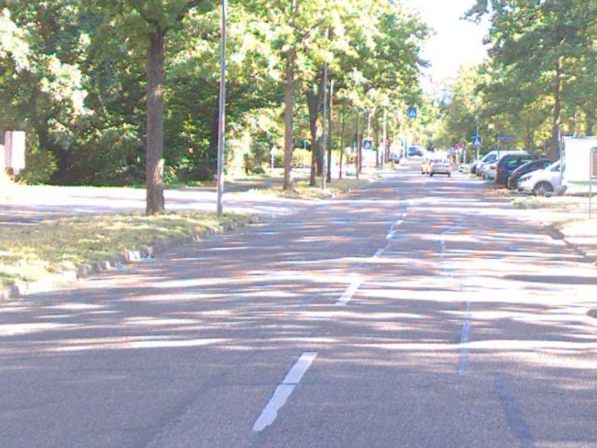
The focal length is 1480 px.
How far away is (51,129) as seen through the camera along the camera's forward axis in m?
60.0

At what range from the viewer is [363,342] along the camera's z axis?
492 inches

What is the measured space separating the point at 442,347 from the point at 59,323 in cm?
436

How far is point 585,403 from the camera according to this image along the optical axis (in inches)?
364

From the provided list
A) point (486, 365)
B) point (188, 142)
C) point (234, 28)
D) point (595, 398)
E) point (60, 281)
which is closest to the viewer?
point (595, 398)

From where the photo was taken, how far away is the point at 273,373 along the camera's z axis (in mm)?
10678

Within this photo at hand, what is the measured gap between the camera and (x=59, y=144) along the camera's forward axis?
59580mm

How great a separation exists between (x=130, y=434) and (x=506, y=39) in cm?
5743

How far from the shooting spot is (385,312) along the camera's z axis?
48.0 feet

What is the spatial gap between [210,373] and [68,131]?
5012cm

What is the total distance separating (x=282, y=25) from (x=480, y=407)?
164 feet

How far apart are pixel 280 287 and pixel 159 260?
737 cm

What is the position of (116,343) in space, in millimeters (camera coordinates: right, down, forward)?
(-1547, 967, 12929)

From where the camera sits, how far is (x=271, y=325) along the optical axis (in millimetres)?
13594

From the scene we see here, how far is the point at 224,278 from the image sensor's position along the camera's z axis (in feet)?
65.3

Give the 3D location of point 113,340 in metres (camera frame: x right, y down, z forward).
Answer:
(-1.58, 0.96, 13.03)

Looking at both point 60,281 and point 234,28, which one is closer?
point 60,281

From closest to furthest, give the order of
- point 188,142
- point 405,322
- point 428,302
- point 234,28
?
1. point 405,322
2. point 428,302
3. point 234,28
4. point 188,142

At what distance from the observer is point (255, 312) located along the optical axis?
1480 cm

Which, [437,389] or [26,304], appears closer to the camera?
[437,389]

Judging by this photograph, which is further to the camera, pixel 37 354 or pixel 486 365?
pixel 37 354

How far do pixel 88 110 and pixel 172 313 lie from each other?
4573 cm

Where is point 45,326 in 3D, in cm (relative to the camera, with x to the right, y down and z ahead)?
(-240, 93, 1451)
